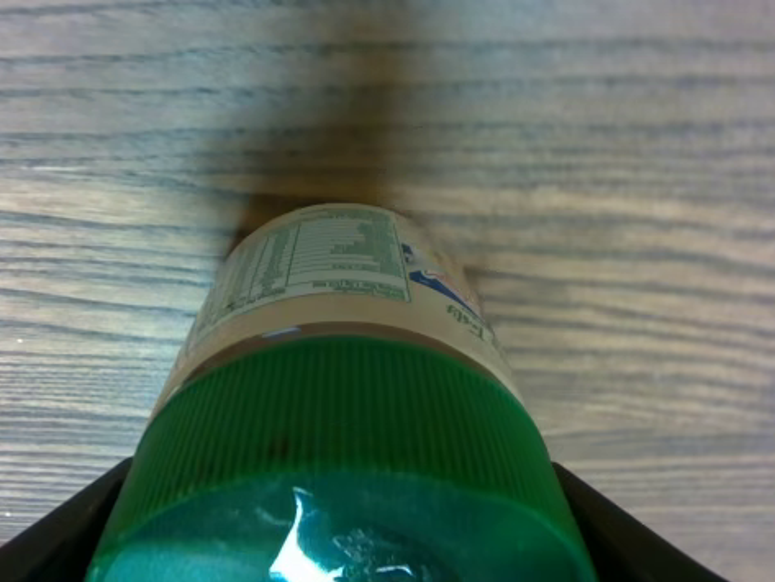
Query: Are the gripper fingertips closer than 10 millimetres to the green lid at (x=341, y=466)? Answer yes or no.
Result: no
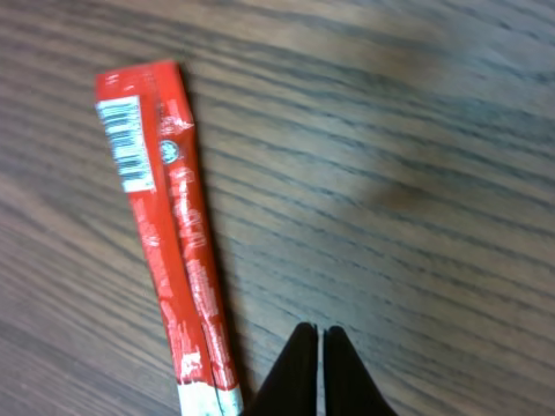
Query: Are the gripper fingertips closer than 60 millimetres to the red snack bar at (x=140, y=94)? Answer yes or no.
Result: no
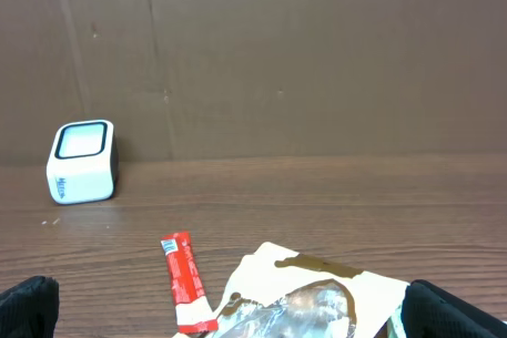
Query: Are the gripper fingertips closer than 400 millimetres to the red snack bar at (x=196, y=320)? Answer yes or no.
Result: yes
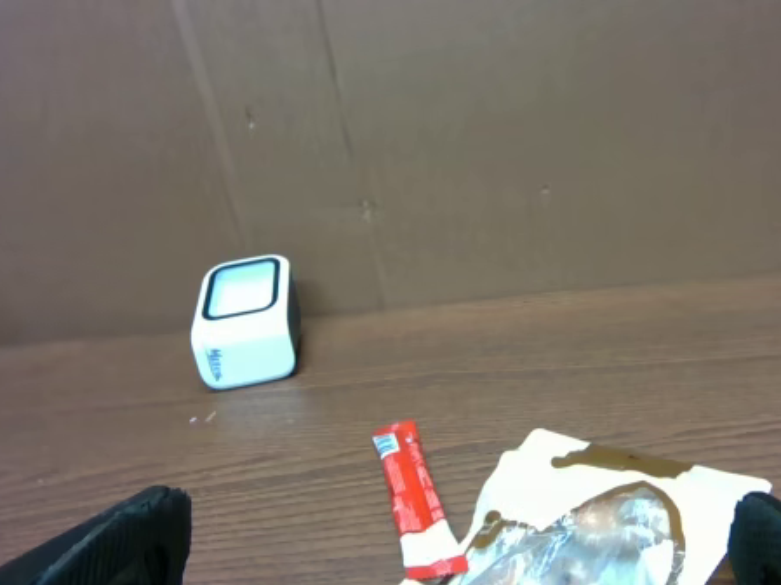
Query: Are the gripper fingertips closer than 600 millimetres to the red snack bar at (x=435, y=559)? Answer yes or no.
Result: yes
